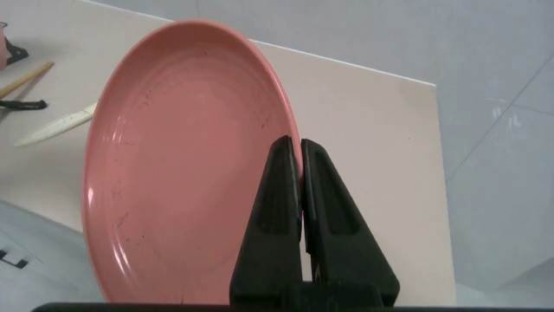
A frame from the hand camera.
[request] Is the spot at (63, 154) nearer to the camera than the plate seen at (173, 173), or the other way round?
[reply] That would be the plate seen at (173, 173).
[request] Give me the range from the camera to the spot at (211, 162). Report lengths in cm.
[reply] The camera is 16.4 cm from the spot at (211, 162).
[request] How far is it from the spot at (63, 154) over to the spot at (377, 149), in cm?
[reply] Estimated: 53.4 cm.
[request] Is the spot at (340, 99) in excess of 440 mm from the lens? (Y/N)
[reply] Y
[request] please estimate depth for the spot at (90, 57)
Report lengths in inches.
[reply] The camera is 26.3 in from the spot at (90, 57).
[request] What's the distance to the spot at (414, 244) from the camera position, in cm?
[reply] Approximately 39.8 cm.
